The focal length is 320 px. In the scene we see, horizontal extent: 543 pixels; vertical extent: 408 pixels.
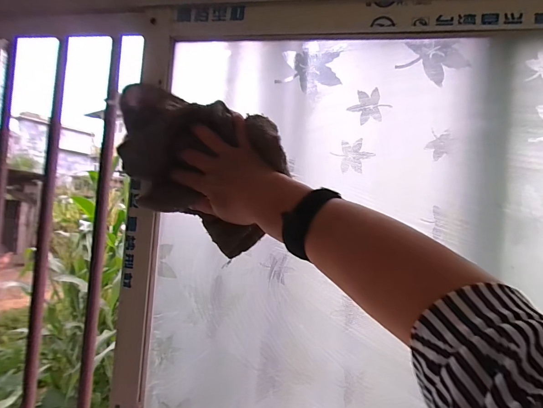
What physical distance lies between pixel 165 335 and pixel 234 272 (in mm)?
126

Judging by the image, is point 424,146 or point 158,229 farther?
point 158,229

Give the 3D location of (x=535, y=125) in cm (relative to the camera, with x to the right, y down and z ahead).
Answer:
(29.3, -8.8, 36.0)

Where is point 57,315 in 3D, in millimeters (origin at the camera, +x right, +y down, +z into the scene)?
(-1374, 716, 2078)

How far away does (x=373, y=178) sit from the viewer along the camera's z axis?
0.388 metres

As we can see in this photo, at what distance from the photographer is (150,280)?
1.391 feet

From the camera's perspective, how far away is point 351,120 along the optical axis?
397 millimetres

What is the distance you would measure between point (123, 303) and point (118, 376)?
90 millimetres

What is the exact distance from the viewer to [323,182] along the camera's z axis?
39.6 centimetres

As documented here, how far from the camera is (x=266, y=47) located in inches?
16.61

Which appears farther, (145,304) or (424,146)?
(145,304)

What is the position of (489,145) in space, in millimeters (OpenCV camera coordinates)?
(250, -67, 371)

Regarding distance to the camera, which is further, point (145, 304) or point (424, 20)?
point (145, 304)

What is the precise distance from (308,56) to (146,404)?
49.1cm

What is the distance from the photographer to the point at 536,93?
1.193 feet

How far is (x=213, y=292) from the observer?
1.365 feet

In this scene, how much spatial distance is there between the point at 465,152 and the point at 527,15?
15.9 cm

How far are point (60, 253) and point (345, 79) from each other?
7.299 ft

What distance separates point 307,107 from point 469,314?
30.3 cm

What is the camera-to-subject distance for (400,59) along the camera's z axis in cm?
38.8

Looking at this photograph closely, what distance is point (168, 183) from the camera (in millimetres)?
407
